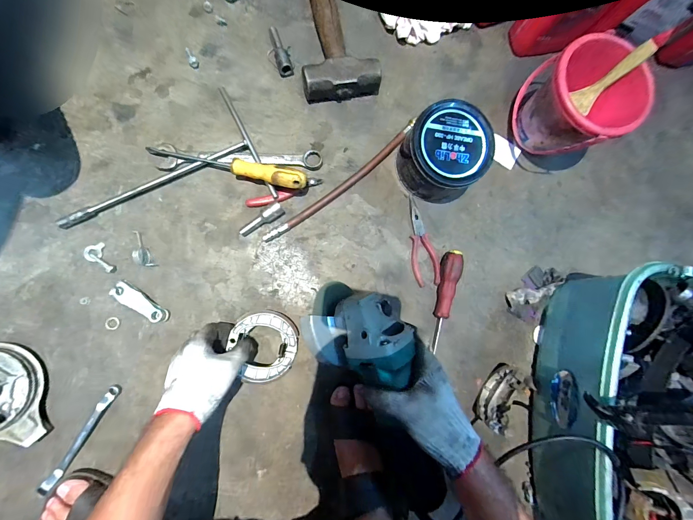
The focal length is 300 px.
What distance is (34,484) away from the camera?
0.43 meters

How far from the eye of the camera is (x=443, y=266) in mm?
504

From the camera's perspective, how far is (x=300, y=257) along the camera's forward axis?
492 mm

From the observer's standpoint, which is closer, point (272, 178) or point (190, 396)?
point (190, 396)

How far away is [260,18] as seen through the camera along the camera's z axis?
514 mm

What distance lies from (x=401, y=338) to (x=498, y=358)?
29.3 centimetres

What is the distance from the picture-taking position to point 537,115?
49.9 cm

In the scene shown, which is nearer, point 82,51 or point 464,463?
point 464,463

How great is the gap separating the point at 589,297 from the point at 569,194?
232 millimetres

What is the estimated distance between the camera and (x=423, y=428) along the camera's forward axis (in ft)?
0.98

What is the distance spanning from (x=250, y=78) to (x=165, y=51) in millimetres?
140

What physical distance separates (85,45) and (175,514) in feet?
2.35

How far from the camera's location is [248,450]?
45.8cm

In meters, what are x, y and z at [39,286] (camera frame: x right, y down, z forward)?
(-0.455, 0.040, 0.446)

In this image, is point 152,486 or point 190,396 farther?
point 190,396

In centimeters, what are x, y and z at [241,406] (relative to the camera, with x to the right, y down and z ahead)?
(-16.2, 22.5, 46.3)

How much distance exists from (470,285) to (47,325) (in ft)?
2.17

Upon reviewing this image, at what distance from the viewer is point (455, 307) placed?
517 mm

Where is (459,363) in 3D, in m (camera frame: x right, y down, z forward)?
(0.193, 0.176, 0.514)

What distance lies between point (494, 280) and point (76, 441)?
687mm

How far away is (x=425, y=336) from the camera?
0.50 meters

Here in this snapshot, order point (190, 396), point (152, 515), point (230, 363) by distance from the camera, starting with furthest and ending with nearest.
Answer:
1. point (230, 363)
2. point (190, 396)
3. point (152, 515)

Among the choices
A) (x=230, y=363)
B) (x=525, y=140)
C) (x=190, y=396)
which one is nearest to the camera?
(x=190, y=396)
